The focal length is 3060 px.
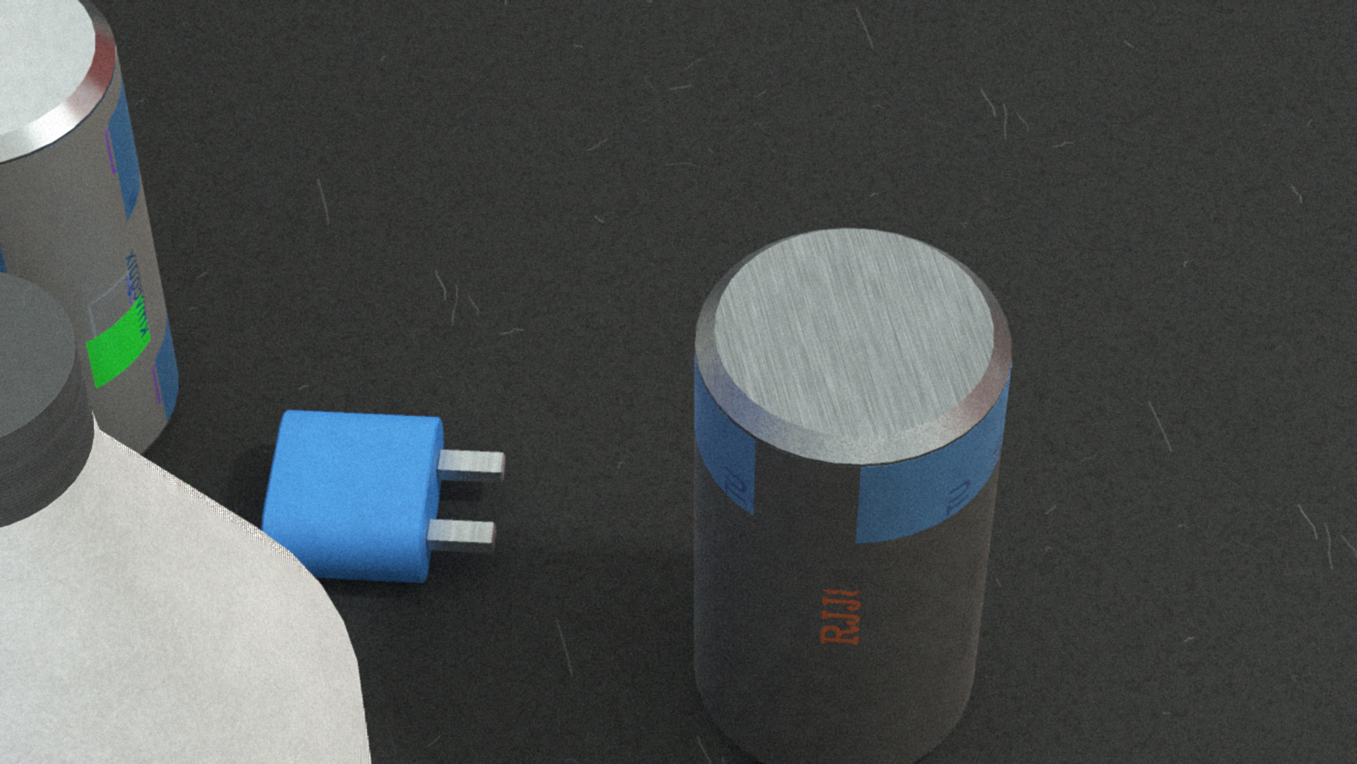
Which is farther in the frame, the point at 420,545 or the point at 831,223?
the point at 831,223

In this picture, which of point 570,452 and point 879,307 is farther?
point 570,452

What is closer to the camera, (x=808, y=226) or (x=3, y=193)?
(x=3, y=193)

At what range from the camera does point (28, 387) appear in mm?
374

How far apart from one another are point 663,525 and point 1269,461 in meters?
0.154

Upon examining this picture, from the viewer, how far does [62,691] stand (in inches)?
15.48

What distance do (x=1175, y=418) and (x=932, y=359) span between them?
6.60 inches

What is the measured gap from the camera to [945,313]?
63.7cm

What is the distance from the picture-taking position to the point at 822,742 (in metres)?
0.690

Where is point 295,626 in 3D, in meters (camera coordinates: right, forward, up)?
(-0.054, 0.429, -0.034)

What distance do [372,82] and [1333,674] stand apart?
1.037 feet

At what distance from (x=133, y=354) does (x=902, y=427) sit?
0.218 metres

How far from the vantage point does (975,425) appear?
0.623 meters

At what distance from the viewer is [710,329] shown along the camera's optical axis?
635 mm

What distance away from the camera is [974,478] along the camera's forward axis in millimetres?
637

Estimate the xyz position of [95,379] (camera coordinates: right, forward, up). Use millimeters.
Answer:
(-140, 735, 1)

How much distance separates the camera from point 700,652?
27.71 inches
